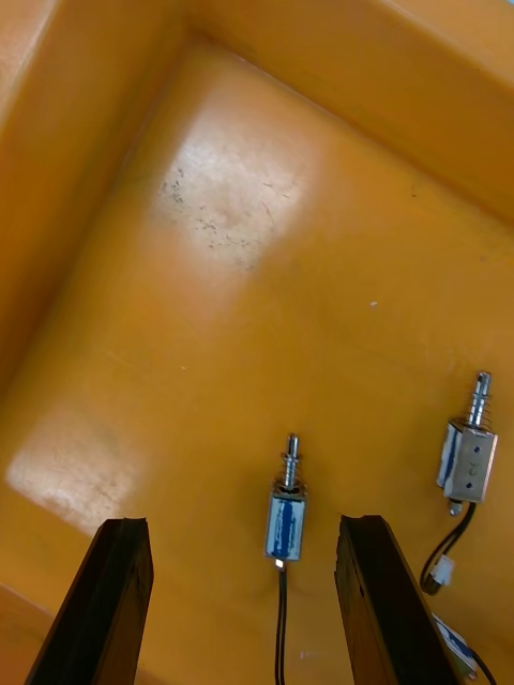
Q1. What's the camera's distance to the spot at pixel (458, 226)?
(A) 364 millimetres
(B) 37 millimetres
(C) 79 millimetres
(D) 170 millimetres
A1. (D)

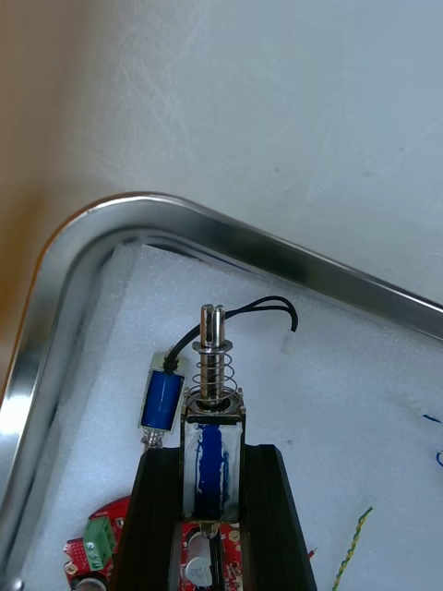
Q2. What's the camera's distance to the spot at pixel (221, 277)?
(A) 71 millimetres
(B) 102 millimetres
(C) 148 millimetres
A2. (C)

